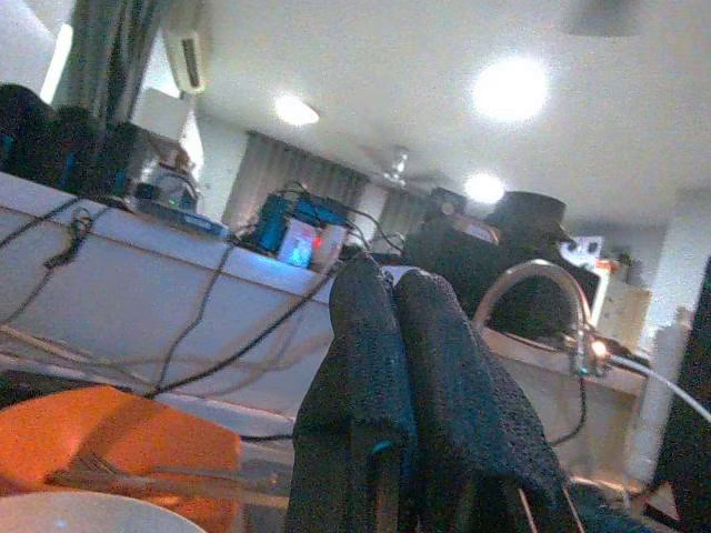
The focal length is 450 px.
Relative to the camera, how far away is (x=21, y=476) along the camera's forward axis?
33.7cm

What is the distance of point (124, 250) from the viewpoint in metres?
0.534

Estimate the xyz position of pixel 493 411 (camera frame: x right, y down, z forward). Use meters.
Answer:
(0.018, 0.019, 0.061)

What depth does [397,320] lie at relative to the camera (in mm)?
79

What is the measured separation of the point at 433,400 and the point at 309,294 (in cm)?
51.5

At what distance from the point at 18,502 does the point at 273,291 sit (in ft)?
1.166

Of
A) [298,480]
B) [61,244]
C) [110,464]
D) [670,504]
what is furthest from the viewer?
[670,504]

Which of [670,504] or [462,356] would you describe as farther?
[670,504]

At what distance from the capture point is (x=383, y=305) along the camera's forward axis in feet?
0.260

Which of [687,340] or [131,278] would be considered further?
[687,340]

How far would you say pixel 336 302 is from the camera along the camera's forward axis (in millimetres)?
89

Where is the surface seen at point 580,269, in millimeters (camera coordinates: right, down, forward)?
(383, -5, 784)

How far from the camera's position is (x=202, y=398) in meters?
0.576

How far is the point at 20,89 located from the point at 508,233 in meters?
0.768

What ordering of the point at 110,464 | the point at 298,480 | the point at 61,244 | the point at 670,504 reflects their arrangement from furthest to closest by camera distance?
the point at 670,504, the point at 61,244, the point at 110,464, the point at 298,480

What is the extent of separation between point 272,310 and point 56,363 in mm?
255

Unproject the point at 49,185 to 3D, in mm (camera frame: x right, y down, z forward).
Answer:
(-388, -108, 551)

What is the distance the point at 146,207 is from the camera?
19.56 inches

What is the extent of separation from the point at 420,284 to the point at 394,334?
0.066ft

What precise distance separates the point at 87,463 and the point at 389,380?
17.86 inches

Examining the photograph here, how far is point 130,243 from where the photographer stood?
0.530 m

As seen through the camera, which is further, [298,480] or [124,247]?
[124,247]

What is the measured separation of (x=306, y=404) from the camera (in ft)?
0.223
